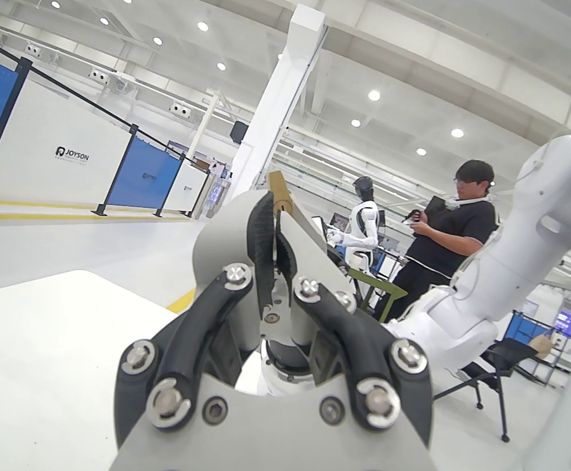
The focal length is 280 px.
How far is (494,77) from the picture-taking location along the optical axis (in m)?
3.123

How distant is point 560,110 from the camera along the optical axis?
10.117 ft

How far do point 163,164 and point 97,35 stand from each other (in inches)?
184.46

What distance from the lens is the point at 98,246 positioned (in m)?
2.343

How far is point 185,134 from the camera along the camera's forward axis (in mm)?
6184

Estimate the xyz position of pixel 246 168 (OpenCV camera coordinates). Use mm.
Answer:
(-529, -889, 3638)

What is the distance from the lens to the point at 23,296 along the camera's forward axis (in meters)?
0.456

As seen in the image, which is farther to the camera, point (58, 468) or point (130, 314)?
point (130, 314)

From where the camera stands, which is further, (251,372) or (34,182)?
(34,182)

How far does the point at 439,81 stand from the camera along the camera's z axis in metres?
3.730

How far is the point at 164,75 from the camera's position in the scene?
5974 mm

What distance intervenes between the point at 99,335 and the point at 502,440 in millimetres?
3239

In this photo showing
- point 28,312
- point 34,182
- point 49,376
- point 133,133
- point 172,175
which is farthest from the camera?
point 172,175

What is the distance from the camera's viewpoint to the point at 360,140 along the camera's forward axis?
589.6cm

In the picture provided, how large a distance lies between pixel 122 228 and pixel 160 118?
13.971 ft

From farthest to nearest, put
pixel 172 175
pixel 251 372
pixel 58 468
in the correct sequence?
pixel 172 175 > pixel 251 372 > pixel 58 468

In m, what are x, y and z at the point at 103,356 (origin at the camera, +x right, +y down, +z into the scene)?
(-0.287, 0.190, 0.430)

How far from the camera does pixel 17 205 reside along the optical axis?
2225 millimetres

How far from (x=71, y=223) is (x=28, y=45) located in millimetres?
6339

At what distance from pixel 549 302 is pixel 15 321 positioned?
738.7cm

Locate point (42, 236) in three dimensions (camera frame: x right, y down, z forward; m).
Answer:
(-1.847, 0.016, 1.998)

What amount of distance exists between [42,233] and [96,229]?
63.0 cm

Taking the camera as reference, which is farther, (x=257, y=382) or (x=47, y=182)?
(x=47, y=182)
